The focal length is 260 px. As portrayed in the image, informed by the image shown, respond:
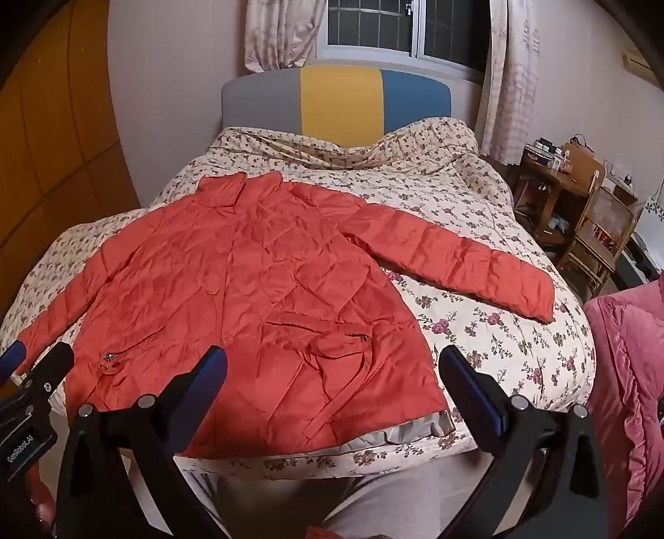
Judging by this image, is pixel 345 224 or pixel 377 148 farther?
pixel 377 148

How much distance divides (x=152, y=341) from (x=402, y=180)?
818 millimetres

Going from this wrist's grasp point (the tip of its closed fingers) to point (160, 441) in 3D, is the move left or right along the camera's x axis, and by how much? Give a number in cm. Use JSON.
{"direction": "left", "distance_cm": 4.9}

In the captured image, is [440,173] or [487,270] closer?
[487,270]

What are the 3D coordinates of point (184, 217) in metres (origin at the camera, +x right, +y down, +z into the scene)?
(-0.312, -0.128, 0.465)

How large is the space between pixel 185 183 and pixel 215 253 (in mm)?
534

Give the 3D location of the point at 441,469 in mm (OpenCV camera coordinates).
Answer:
(122, 213, 206)

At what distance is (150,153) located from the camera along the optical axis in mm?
1240

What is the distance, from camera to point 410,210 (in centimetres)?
54.7

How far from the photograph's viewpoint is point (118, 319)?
11.23 inches

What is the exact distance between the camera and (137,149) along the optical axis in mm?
1194

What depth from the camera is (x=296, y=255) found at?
38.4cm

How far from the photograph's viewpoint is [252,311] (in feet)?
1.009

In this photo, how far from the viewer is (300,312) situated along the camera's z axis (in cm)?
31.6

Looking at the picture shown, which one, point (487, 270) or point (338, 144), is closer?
point (487, 270)

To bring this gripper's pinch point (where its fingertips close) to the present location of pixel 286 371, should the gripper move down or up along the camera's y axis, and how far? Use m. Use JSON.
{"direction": "down", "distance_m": 0.057}

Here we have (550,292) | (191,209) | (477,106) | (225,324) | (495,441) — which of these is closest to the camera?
(495,441)

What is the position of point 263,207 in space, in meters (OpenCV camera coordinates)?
(-0.138, -0.144, 0.492)

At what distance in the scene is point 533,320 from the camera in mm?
323

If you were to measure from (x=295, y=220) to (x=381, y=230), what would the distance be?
15.6cm

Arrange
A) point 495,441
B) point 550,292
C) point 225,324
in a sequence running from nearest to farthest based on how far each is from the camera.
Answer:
point 495,441
point 225,324
point 550,292

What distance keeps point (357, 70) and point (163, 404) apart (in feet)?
4.299

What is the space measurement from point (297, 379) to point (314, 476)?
0.117m

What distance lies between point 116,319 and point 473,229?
2.341 ft

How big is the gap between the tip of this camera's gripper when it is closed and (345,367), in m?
0.126

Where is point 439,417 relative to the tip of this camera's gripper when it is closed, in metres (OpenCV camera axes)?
(0.099, 0.093, 0.066)

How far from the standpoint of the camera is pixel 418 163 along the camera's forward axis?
1.048m
